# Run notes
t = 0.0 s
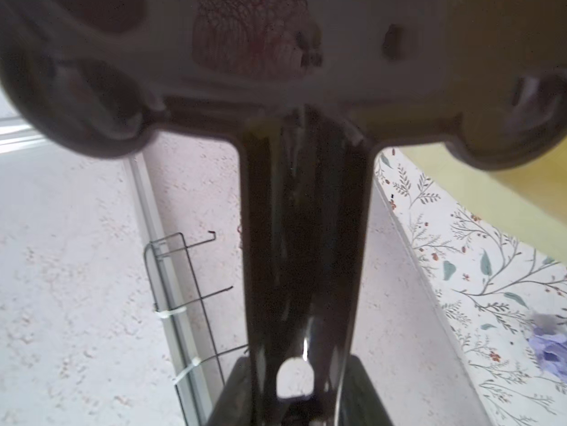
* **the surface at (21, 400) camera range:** 0.366 m
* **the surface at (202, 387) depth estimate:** 0.385 m
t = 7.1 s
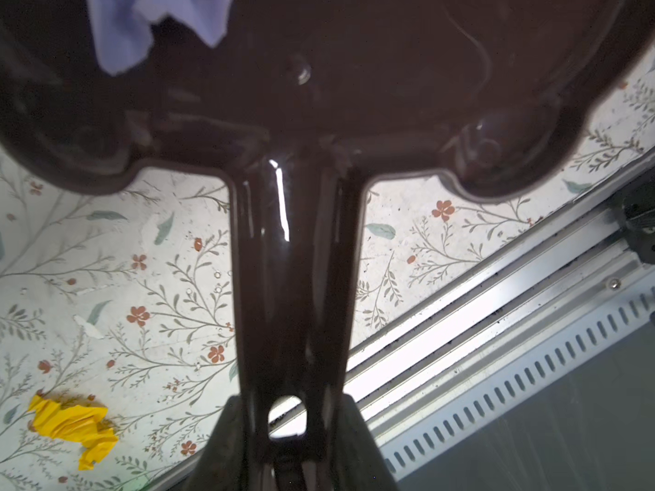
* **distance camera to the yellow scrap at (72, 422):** 0.258 m
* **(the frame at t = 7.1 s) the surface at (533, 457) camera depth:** 0.340 m
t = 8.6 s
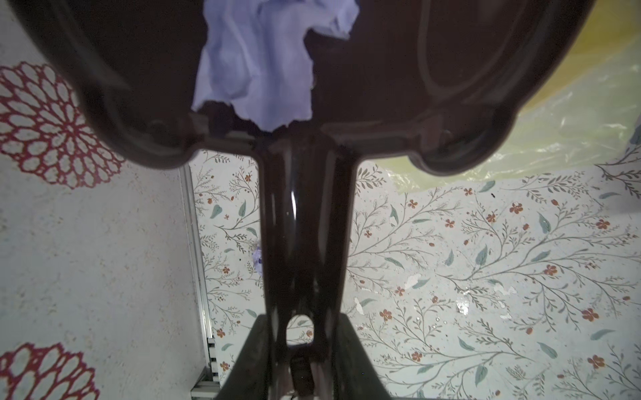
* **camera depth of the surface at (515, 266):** 0.344 m
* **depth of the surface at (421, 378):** 0.377 m
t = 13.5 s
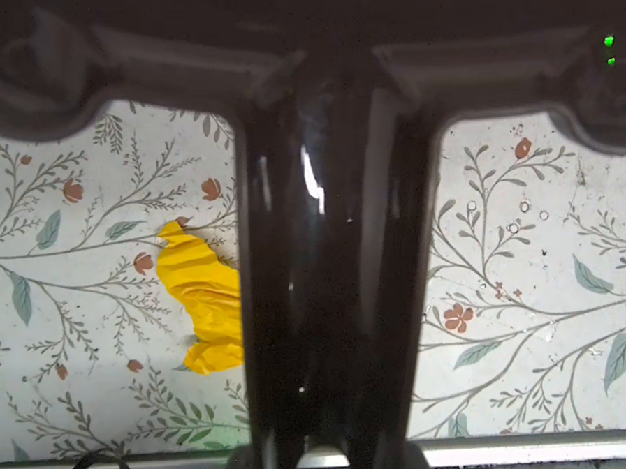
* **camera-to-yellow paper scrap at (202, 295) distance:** 0.264 m
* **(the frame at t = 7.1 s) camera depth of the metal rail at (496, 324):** 0.316 m
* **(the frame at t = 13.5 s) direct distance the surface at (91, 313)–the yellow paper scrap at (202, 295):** 0.074 m
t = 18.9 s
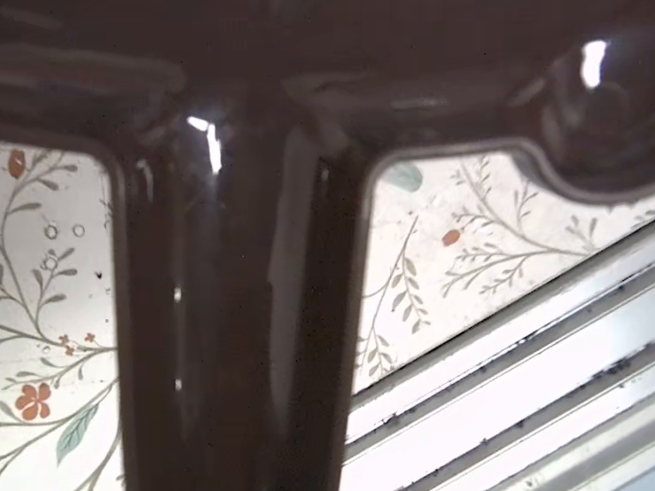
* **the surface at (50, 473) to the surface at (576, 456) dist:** 0.237 m
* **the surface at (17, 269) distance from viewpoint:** 0.239 m
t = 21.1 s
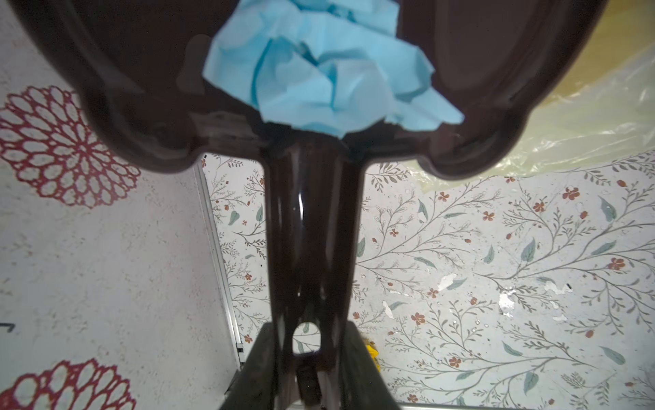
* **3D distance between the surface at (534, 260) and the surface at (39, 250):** 0.650 m
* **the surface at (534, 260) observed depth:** 0.314 m
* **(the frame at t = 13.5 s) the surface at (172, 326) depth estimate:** 0.283 m
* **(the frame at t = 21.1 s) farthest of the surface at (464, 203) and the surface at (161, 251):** the surface at (161, 251)
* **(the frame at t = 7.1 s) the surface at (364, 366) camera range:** 0.304 m
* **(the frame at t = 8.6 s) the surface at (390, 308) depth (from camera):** 0.388 m
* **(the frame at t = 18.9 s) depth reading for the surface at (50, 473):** 0.244 m
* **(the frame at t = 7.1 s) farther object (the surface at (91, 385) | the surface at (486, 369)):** the surface at (486, 369)
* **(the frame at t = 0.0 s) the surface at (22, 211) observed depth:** 0.424 m
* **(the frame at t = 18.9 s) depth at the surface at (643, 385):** 0.297 m
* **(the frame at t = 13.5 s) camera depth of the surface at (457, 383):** 0.276 m
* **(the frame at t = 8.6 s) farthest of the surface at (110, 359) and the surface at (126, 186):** the surface at (126, 186)
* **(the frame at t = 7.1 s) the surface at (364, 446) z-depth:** 0.071 m
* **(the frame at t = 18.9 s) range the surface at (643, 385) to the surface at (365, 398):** 0.128 m
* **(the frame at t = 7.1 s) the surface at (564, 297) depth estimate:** 0.317 m
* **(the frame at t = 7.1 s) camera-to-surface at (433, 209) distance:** 0.290 m
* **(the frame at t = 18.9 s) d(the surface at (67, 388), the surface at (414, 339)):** 0.155 m
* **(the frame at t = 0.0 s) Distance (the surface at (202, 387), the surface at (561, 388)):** 0.412 m
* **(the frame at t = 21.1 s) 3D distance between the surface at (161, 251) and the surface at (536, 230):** 0.604 m
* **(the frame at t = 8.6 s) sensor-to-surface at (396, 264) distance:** 0.384 m
